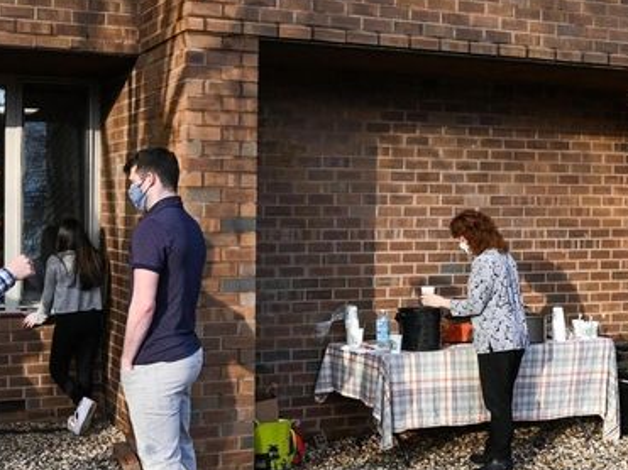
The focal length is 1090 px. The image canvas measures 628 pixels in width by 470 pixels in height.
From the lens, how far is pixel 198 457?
6.49 meters

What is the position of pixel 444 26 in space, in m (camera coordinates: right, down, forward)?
(0.88, -1.42, 7.59)

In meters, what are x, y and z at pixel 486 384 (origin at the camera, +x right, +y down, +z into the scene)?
(1.15, 1.01, 7.40)

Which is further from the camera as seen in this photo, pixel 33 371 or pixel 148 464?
pixel 33 371

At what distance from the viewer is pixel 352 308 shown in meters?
8.02

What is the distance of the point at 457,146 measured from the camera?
8.84 m

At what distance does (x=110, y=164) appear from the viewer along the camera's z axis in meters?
8.16

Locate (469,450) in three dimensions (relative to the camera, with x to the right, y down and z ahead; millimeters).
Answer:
(1146, 1593, 8111)

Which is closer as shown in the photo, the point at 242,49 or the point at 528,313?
the point at 242,49

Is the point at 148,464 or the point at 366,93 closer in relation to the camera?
the point at 148,464

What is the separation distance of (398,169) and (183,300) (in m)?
4.13

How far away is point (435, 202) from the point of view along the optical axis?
8.73 m

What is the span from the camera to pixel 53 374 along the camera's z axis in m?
7.97

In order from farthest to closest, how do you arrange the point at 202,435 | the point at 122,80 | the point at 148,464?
the point at 122,80 > the point at 202,435 > the point at 148,464

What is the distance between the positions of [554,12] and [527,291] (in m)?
2.33

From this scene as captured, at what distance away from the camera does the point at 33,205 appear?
8359 millimetres

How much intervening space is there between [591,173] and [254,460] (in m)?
4.21

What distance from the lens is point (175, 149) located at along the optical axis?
21.6 ft

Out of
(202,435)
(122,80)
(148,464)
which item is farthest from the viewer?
(122,80)

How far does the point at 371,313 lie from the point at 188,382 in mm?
3863

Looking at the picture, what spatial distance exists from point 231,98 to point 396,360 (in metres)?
2.16

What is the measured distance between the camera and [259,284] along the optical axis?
26.4ft

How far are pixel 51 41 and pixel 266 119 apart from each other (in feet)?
5.48
